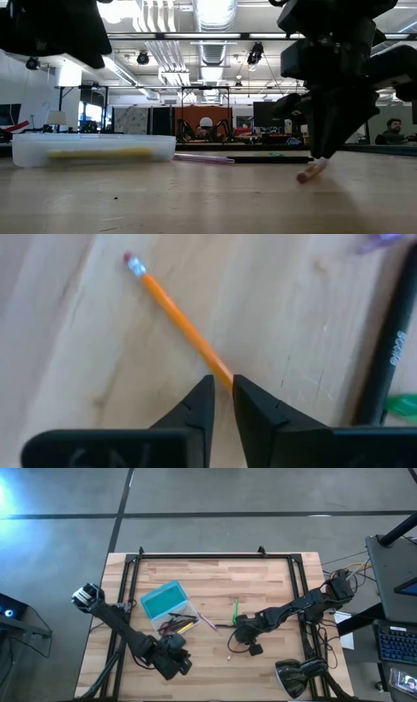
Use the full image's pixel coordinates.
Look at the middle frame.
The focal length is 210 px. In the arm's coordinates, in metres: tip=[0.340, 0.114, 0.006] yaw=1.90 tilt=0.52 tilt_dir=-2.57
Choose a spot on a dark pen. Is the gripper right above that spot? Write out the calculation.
Dark pen: pixel (389, 357)
Going straight down, the gripper lands at: (228, 386)
Gap right in the image: about 0.083 m
Gap up in the image: about 0.014 m
Image right, in the arm's axes = (cos(yaw), sin(yaw)) = (cos(1.90), sin(1.90)) = (-0.323, 0.946)
Image up, in the arm's axes = (-sin(yaw), cos(yaw)) = (-0.946, -0.323)
Move = gap right * image right + gap up * image up = 0.083 * (-0.323, 0.946) + 0.014 * (-0.946, -0.323) = (-0.040, 0.074) m
Goal = tip + move = (0.340, 0.114) + (-0.040, 0.074) = (0.300, 0.188) m
Distance to move = sqrt((-0.040)^2 + 0.074^2) = 0.084 m
Lined up (within 0.02 m)? 0.084 >= 0.02, so no
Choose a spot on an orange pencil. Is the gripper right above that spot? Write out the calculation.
Orange pencil: pixel (176, 316)
Going straight down, the gripper lands at: (228, 386)
Gap right in the image: about -0.030 m
Gap up in the image: about 0.040 m
Image right, in the arm's axes = (cos(yaw), sin(yaw)) = (cos(1.90), sin(1.90)) = (-0.323, 0.946)
Image up, in the arm's axes = (-sin(yaw), cos(yaw)) = (-0.946, -0.323)
Move = gap right * image right + gap up * image up = -0.030 * (-0.323, 0.946) + 0.040 * (-0.946, -0.323) = (-0.028, -0.041) m
Goal = tip + move = (0.340, 0.114) + (-0.028, -0.041) = (0.312, 0.073) m
Distance to move = sqrt((-0.028)^2 + (-0.041)^2) = 0.050 m
Lined up (within 0.02 m)? 0.050 >= 0.02, so no
